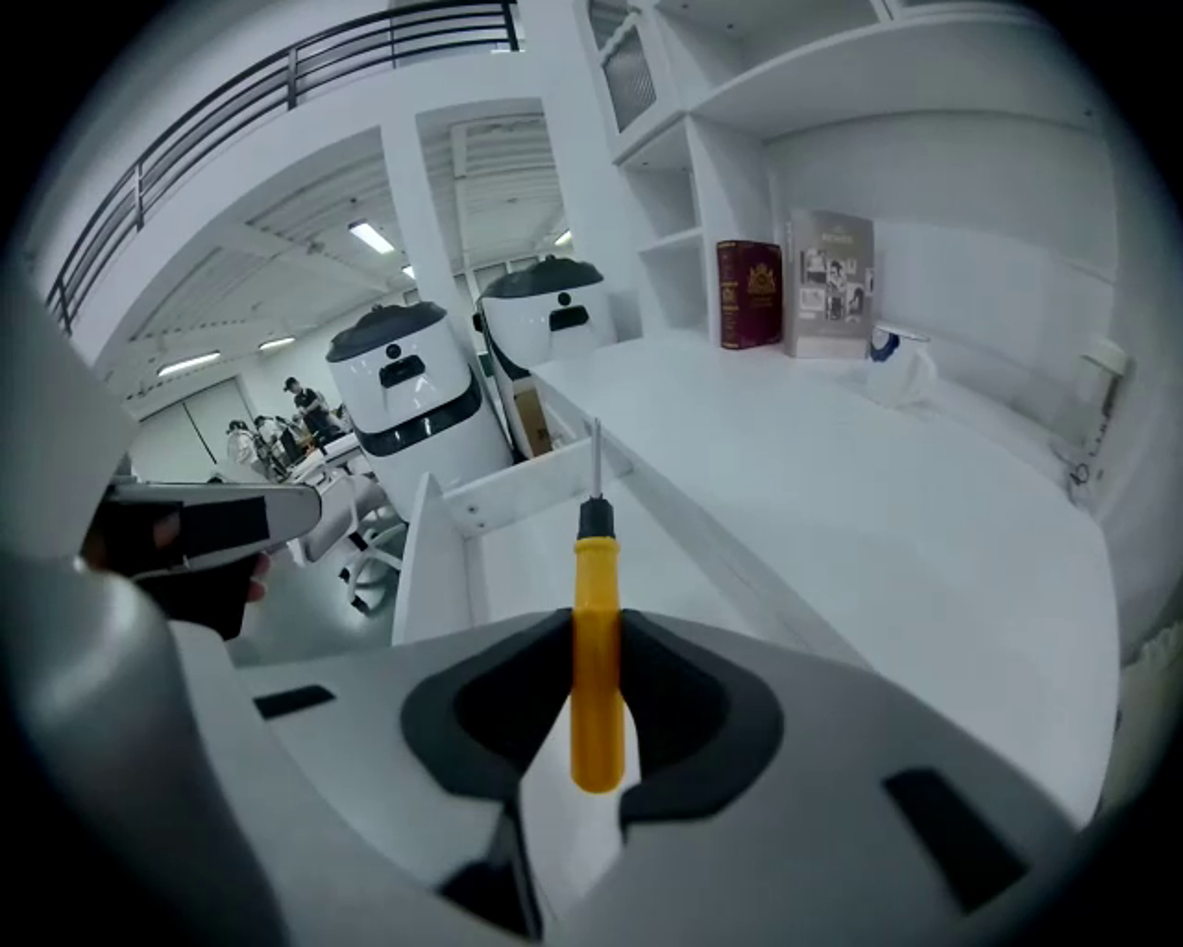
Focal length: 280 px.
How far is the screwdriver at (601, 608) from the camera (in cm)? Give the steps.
Real size: about 1.8 cm
Edge pixels: (573, 608), (620, 608)
Apparent size = 620 - 573 = 47 px
Depth = focal length * real size / apparent size = 280 * 1.8 / 47 = 10.7 cm
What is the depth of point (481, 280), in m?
4.32
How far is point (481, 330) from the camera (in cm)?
137.4
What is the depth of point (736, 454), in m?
0.24
